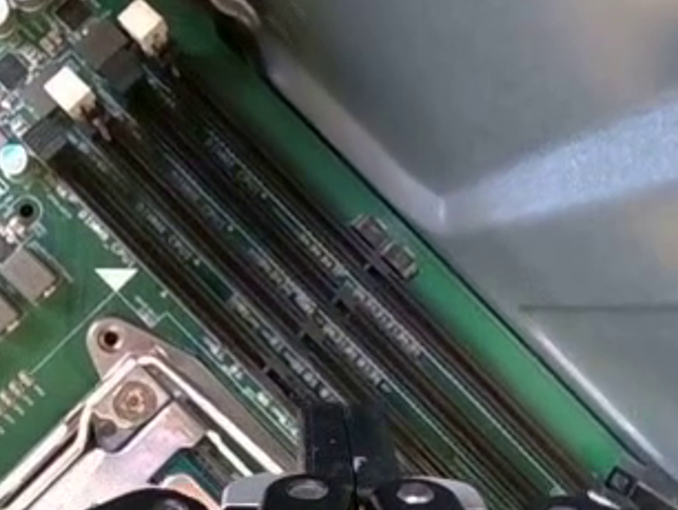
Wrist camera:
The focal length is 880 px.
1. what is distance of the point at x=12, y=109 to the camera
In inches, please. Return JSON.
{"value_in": 7.1}
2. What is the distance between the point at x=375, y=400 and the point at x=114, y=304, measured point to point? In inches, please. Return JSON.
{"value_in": 2.3}
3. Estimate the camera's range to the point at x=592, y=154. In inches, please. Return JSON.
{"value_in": 4.7}
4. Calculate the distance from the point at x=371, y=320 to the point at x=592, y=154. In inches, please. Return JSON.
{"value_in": 3.2}
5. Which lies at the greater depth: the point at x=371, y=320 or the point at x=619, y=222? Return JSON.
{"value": "point at x=371, y=320"}
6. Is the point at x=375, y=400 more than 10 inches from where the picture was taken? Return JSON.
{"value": false}
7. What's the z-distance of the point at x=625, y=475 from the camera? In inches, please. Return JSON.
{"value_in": 7.6}
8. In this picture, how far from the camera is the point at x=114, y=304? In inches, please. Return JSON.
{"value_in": 7.2}
